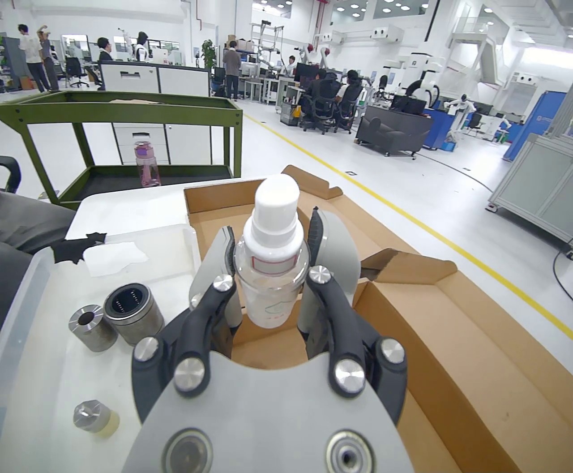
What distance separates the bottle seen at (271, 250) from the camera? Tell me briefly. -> Around 3.6 in.
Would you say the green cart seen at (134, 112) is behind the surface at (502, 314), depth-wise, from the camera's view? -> Yes
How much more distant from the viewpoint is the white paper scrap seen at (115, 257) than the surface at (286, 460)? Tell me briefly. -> Something like 10.3 in.
